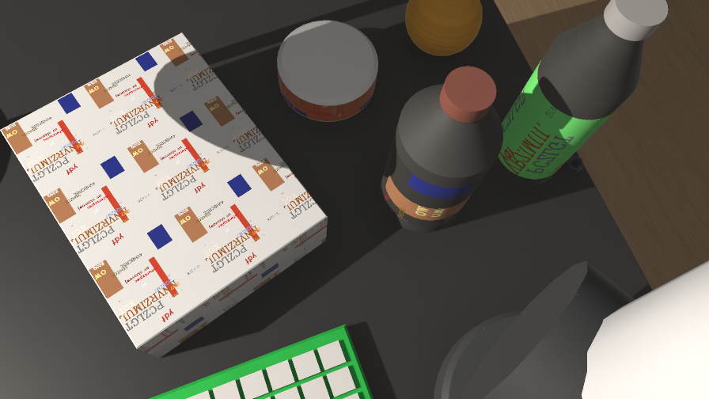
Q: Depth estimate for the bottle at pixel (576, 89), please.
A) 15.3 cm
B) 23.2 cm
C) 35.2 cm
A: C
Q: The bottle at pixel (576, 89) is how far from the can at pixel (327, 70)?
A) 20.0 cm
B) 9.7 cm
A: A
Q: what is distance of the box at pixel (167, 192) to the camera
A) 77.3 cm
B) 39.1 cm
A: B
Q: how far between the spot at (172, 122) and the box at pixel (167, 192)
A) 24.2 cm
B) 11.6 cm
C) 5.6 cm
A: C
